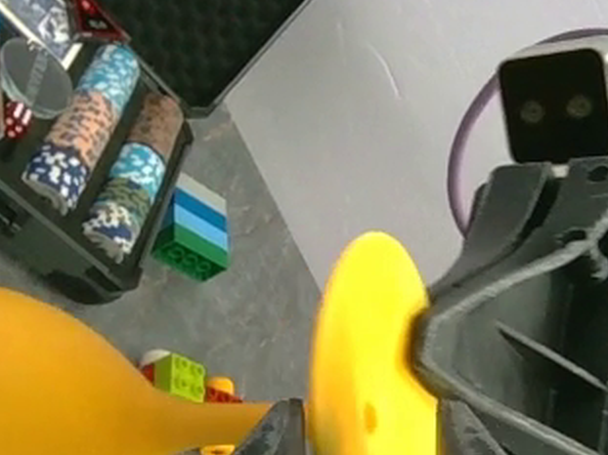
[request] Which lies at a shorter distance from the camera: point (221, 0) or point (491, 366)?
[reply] Point (491, 366).
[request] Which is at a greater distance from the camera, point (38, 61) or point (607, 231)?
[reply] Point (38, 61).
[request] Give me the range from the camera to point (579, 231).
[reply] 24.3 centimeters.
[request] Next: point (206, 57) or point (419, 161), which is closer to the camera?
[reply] Point (206, 57).
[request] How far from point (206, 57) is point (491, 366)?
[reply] 59.8 centimeters.
